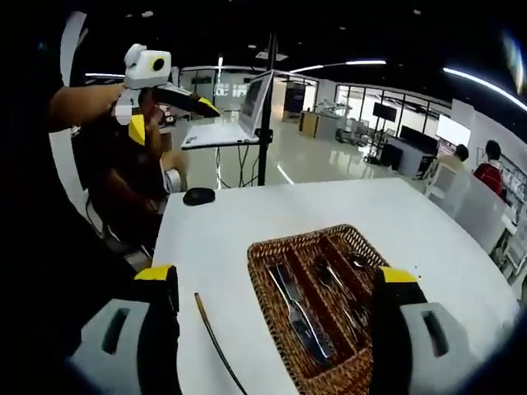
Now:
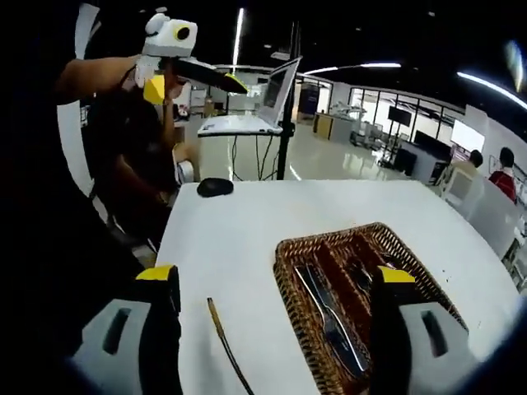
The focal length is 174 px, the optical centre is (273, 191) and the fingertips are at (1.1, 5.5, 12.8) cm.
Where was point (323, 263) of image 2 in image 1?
[291, 262]
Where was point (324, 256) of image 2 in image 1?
[291, 256]
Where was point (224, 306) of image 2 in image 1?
[209, 299]
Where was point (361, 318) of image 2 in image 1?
[322, 310]
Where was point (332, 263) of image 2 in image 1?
[296, 262]
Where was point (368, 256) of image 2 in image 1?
[332, 255]
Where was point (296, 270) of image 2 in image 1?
[267, 268]
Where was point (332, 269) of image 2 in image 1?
[297, 267]
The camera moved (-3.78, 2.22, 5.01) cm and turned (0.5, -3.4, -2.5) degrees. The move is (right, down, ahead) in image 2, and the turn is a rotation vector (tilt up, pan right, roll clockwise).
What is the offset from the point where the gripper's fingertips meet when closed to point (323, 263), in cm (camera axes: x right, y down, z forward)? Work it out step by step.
In image 1: (291, 262)
Lens distortion: too large to triangulate
Estimated depth ≈ 27.1 cm
Right of the camera ≈ 8.5 cm
Down from the camera ≈ 12.3 cm
Offset = (right, down, depth) - fingertips = (8.5, 12.3, 27.1) - (1.1, 5.5, 12.8) = (7.4, 6.8, 14.3) cm
Between the fingers? no
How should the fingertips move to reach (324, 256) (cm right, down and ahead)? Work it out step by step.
In image 1: (291, 256)
Lens distortion: too large to triangulate
Estimated depth ≈ 27.2 cm
Right of the camera ≈ 8.6 cm
Down from the camera ≈ 11.0 cm
Offset = (right, down, depth) - fingertips = (8.6, 11.0, 27.2) - (1.1, 5.5, 12.8) = (7.5, 5.5, 14.4) cm
Between the fingers? no
